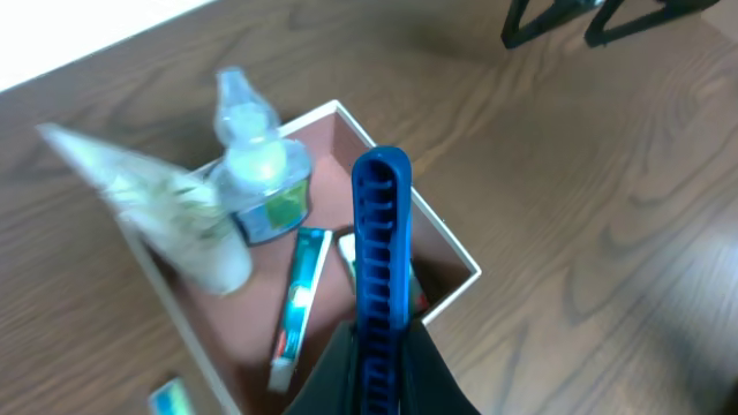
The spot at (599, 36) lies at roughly 0.32 m from the camera.
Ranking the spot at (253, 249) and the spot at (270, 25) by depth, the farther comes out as the spot at (270, 25).
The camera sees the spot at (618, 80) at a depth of 0.52 m.
